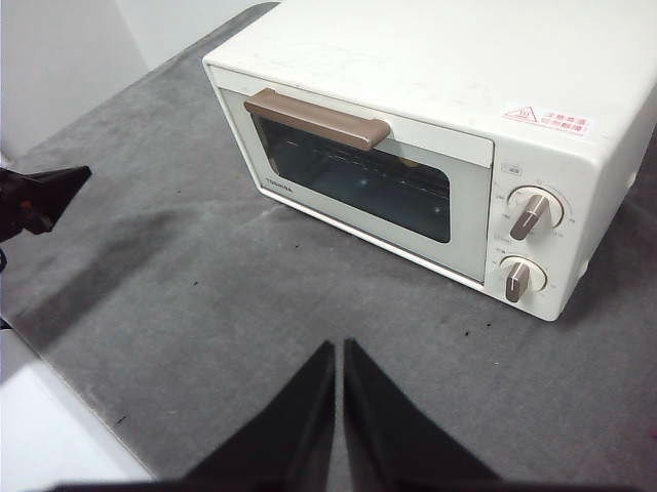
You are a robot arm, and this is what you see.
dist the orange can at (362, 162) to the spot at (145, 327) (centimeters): not in frame
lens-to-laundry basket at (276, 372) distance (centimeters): no laundry basket in view
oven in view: true
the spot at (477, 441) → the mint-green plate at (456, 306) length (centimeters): not visible
